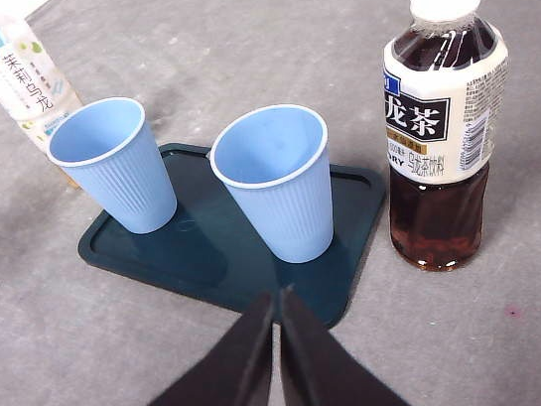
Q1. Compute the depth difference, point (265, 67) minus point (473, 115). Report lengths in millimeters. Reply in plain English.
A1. Roughly 347 mm farther from the camera.

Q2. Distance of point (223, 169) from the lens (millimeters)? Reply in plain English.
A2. The camera is 319 mm from point (223, 169).

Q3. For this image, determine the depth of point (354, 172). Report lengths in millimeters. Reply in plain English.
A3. Roughly 408 mm from the viewpoint.

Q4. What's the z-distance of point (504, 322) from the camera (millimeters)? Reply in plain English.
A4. Roughly 297 mm.

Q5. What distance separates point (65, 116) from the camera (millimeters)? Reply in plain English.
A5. The camera is 436 mm from point (65, 116).

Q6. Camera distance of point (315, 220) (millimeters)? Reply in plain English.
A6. The depth is 325 mm.

